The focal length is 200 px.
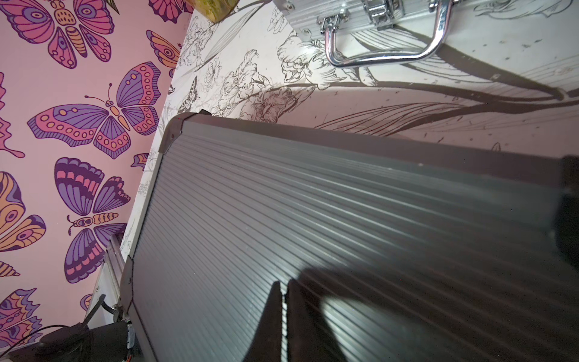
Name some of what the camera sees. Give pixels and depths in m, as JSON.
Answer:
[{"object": "small silver case", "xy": [313, 18], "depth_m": 0.216}]

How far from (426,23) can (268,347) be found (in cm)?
24.1

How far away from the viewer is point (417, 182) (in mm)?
80

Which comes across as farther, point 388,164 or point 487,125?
point 487,125

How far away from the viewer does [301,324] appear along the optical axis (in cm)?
6.9

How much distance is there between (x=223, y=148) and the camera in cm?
15.4

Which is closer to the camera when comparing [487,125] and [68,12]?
[487,125]

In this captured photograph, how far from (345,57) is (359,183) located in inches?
7.04

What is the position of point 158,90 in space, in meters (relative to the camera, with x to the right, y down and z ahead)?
(-0.364, -0.233, 0.588)

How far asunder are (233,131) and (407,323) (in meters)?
0.138

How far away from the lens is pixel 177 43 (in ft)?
1.934

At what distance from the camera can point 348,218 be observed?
92mm

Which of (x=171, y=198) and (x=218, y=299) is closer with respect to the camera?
(x=218, y=299)

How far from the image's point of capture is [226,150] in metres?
0.151

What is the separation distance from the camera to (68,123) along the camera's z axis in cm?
47.6

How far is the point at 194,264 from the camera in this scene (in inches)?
5.90

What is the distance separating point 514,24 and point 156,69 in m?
0.700

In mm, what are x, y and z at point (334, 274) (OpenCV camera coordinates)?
(22, 40, 90)
